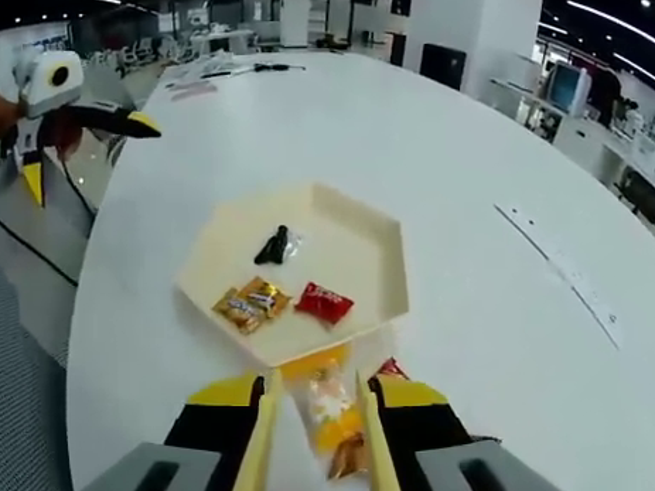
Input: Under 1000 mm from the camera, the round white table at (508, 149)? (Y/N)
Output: Y
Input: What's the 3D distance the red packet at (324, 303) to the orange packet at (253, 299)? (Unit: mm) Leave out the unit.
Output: 61
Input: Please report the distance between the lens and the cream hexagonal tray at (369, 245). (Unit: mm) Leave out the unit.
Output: 316
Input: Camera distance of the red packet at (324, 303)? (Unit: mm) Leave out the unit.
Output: 248
